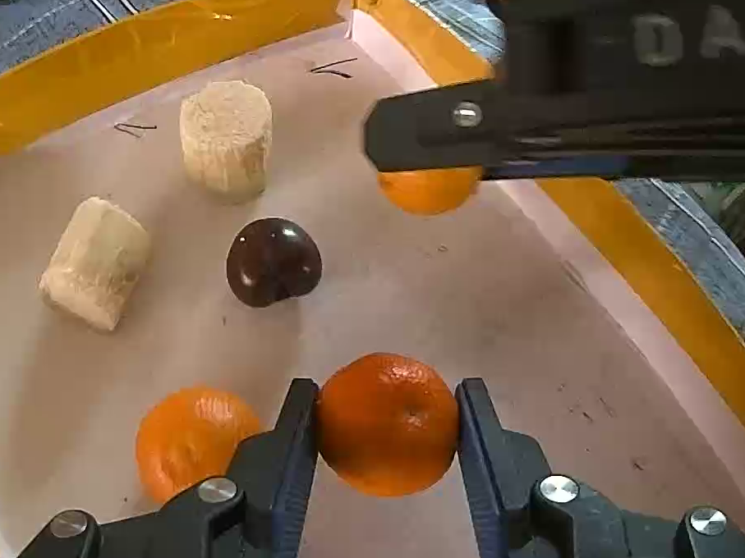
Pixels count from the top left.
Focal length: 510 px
Q1. Suppose a straight sweep across the picture passes the deep orange mandarin at (388, 423) and then the dark plum. Does it end on the left or right side?
a: right
b: left
A1. b

Q2. From the camera's view, which of left or right makes the statement 'the deep orange mandarin at (388, 423) lies to the ___ of the dark plum' untrue?
a: left
b: right
A2. a

Q3. Scanning the photo from top to bottom, which of the loose mandarin at (194, 440) or the dark plum would you reach last?
a: the dark plum
b: the loose mandarin
A3. b

